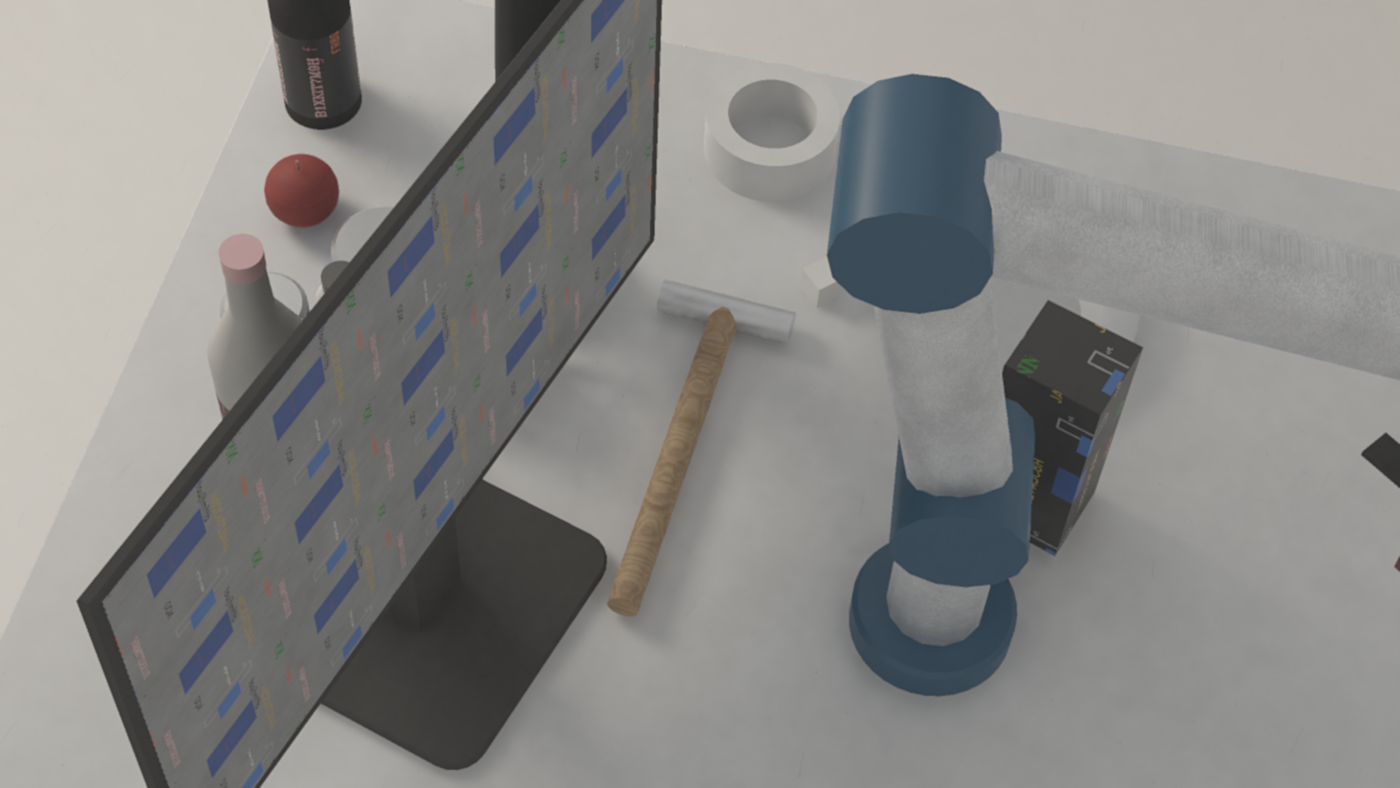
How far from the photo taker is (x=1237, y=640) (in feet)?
5.919

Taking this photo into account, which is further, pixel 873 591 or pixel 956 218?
pixel 873 591

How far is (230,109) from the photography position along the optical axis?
295.4cm

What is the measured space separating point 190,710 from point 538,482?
0.497 m

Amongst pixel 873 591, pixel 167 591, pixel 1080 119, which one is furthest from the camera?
pixel 1080 119

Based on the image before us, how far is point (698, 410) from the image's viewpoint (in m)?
1.874

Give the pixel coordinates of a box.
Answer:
[1068,411]

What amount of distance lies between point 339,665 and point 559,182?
0.358 metres

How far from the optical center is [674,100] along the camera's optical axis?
6.821 feet

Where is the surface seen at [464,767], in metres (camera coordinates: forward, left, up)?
(1.720, 0.170, -0.269)

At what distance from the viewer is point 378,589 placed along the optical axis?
1.615 m

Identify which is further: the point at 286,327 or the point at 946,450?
the point at 286,327

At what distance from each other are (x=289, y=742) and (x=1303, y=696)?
2.455 ft

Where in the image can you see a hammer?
[688, 420]

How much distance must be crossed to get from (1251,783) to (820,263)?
54.0cm

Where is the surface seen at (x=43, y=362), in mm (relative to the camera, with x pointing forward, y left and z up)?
(2737, 753, 36)

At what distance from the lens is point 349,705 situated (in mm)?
1737

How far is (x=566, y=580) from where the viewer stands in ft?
5.908

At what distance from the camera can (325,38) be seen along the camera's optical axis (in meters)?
1.955
